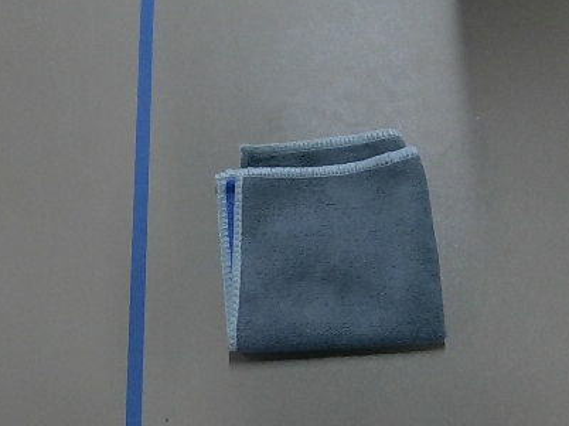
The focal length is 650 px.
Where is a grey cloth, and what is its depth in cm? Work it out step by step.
Position in the image: (329, 249)
Edge pixels: (223, 256), (433, 236)
Span in pixels = √((433 − 223)² + (256 − 236)²) = 211 px
Physical span ≈ 12.6 cm
Distance = focal length × physical span ÷ span in pixels = 650 × 12.6 ÷ 211 = 38.8 cm
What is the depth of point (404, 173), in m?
0.386
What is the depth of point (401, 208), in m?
0.385
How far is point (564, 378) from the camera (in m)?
0.360
